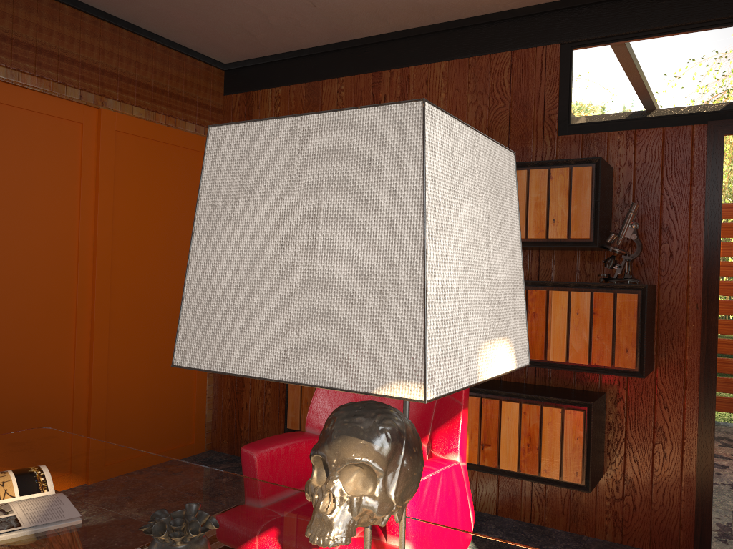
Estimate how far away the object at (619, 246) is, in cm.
277.1
